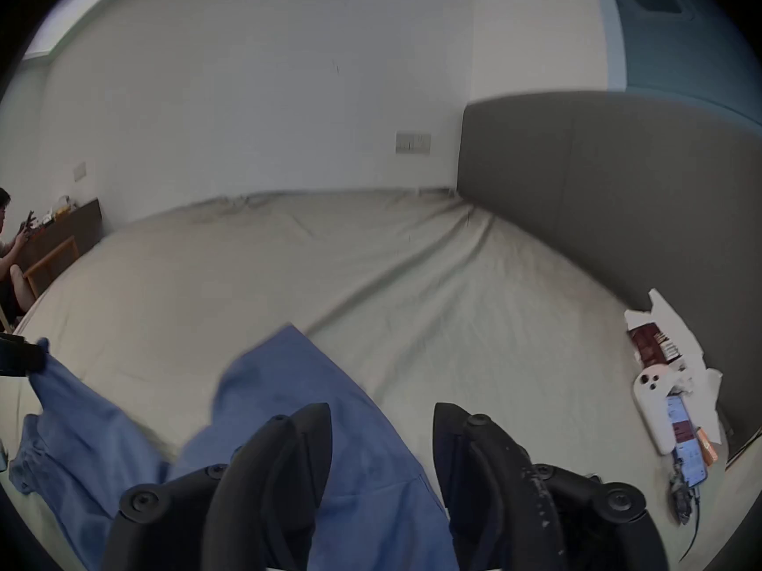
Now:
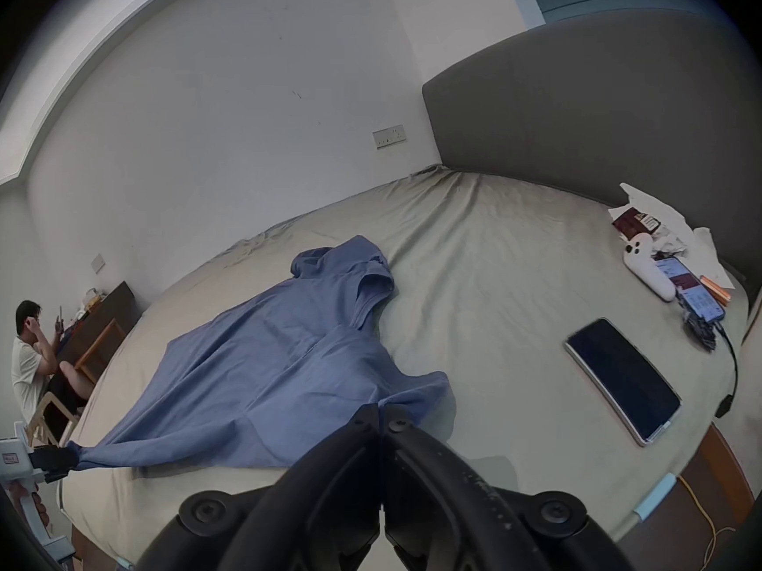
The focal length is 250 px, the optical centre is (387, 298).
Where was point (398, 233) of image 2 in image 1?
[384, 255]
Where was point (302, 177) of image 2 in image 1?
[306, 152]
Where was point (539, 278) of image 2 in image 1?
[538, 387]
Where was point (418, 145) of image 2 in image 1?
[439, 162]
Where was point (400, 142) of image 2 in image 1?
[422, 152]
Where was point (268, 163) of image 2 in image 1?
[277, 125]
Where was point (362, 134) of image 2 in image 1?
[386, 129]
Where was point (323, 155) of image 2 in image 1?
[337, 137]
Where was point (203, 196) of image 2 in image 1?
[201, 137]
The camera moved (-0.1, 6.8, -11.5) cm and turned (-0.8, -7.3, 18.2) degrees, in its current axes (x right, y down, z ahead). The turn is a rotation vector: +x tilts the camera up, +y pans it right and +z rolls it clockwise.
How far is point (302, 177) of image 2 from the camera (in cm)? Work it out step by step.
In image 1: (306, 152)
Lens distortion: too large to triangulate
Depth by eye ≈ 119.3 cm
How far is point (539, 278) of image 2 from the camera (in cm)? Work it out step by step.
In image 1: (538, 387)
Lens distortion: too large to triangulate
Depth by eye ≈ 34.2 cm
